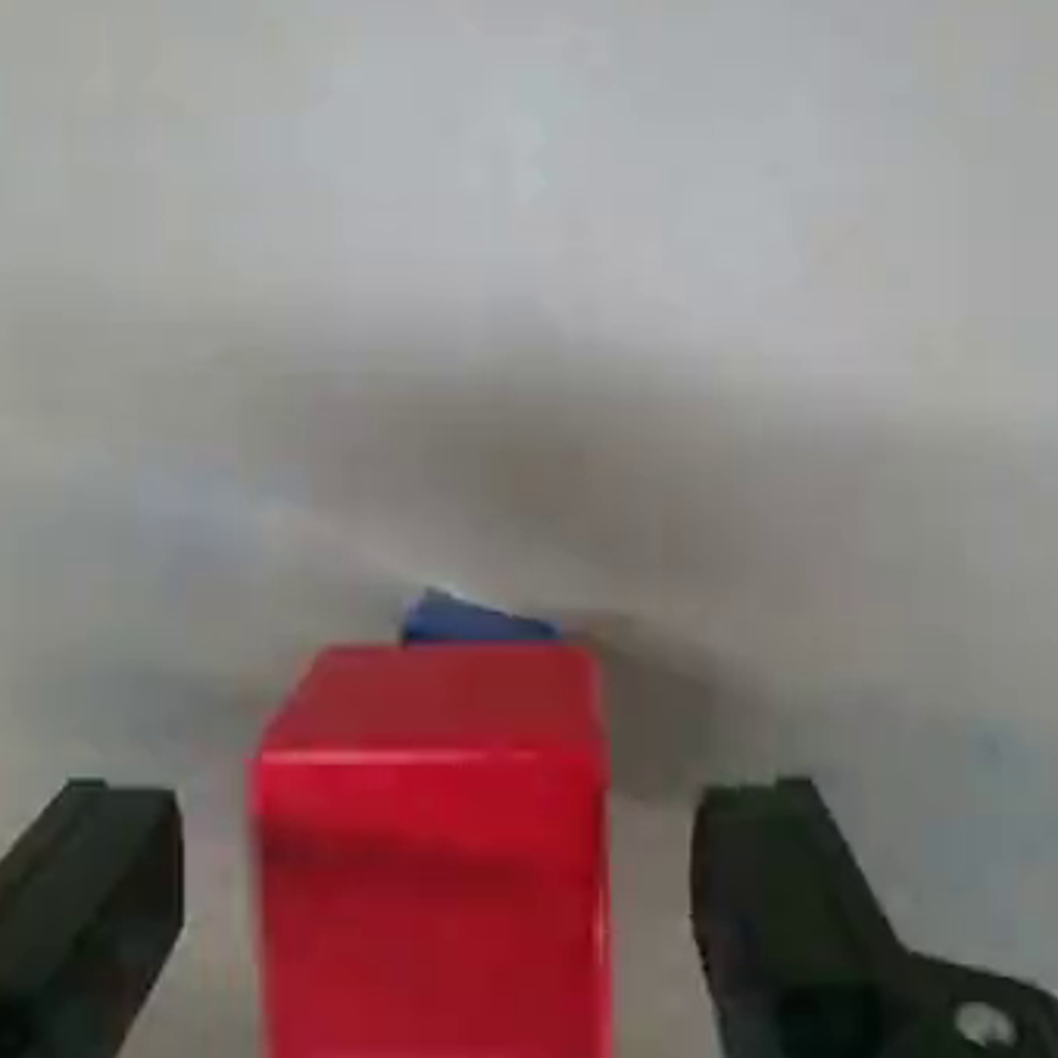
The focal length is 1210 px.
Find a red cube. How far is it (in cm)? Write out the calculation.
Pixel: (426, 775)
Opposite edges: (257, 858), (603, 858)
Size in the image = 603 - 257 = 346 px
Physical size ≈ 4.7 cm
Depth = focal length · physical size / size in the image = 1210 · 4.7 / 346 = 16.4 cm
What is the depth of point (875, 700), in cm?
26.5
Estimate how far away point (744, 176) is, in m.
0.256
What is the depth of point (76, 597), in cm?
27.1
